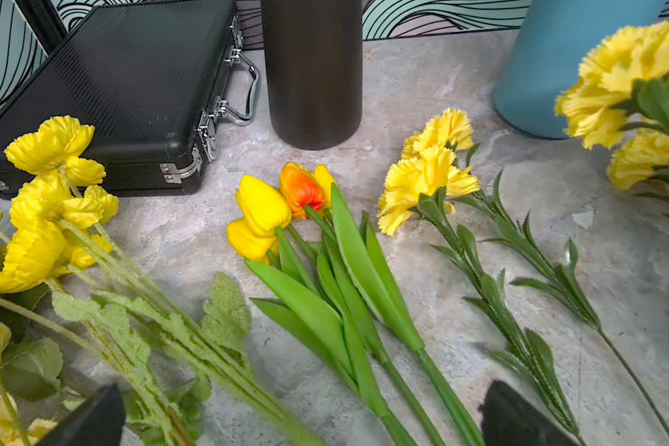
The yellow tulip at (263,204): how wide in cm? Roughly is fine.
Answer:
3 cm
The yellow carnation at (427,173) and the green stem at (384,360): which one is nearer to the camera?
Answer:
The green stem
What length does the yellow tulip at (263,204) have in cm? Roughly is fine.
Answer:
4 cm
